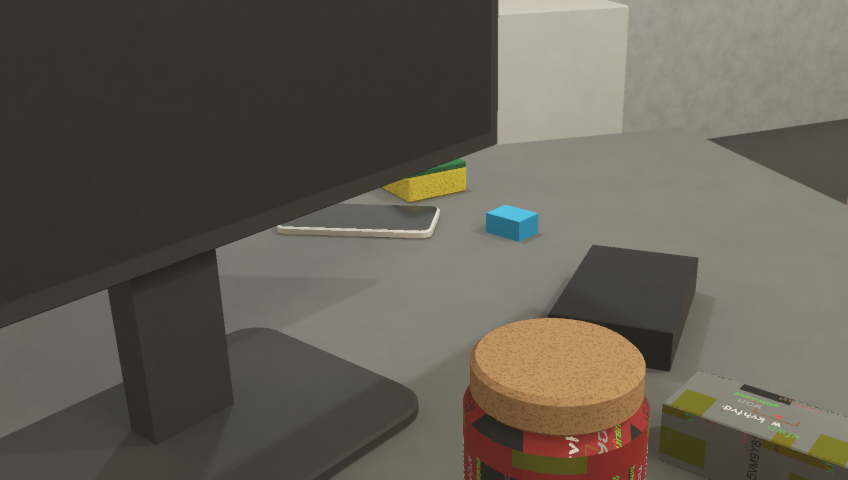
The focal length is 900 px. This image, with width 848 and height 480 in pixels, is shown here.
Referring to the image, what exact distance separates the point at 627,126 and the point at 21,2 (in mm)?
3701

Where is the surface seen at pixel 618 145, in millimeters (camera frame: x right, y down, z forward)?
(236, -115, 1091)

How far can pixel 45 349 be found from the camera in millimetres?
638

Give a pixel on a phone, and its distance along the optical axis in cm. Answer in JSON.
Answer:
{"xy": [366, 221], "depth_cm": 84.2}

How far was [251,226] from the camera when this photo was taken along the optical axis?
1.680 ft

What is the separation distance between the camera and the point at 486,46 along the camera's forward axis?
25.27 inches

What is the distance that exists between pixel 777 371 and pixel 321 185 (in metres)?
0.318

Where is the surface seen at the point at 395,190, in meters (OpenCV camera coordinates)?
(-0.029, -0.051, 0.930)

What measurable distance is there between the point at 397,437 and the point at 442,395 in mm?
53

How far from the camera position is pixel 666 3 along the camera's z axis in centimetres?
377.5

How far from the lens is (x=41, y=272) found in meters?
0.420

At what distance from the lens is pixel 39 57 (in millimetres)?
396

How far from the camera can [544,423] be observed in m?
0.298

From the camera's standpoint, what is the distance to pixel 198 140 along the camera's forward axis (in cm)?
47.1

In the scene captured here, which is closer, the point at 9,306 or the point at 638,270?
the point at 9,306

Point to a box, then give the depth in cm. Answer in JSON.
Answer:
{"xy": [633, 298], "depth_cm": 62.4}

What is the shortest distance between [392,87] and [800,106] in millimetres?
4112

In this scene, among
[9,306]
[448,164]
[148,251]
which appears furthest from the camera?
[448,164]

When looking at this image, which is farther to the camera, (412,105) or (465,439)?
(412,105)
